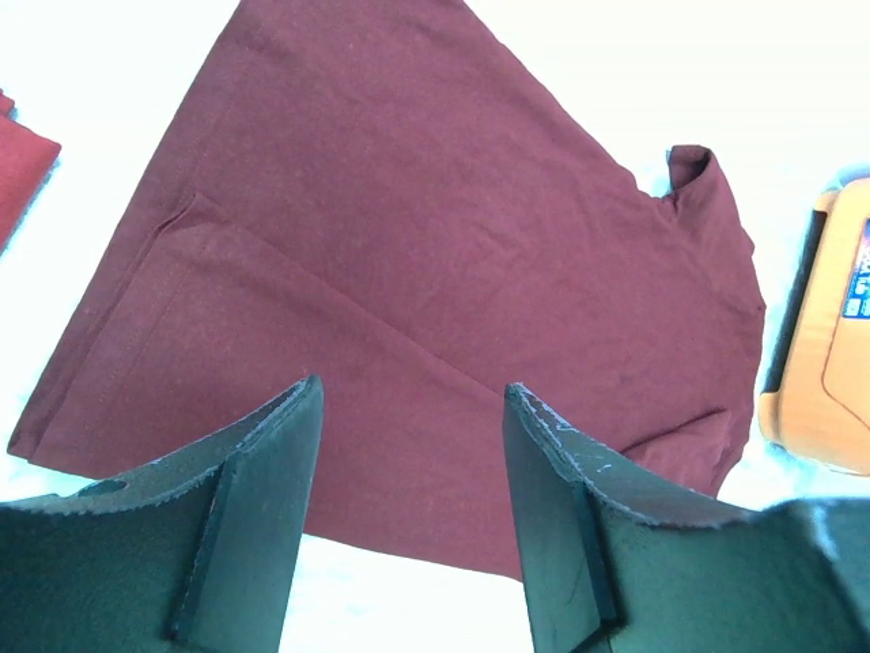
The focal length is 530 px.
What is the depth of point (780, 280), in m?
0.62
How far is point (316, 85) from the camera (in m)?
0.29
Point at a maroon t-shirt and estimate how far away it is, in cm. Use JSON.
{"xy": [409, 230], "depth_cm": 33.5}
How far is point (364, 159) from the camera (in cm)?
31.3
